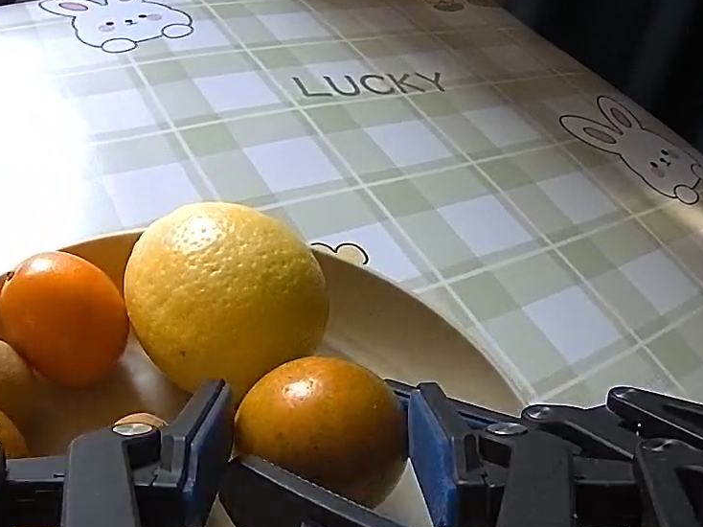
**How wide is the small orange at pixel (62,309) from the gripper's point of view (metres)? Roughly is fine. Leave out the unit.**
0.04

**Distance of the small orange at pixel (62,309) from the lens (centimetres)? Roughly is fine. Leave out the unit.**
19

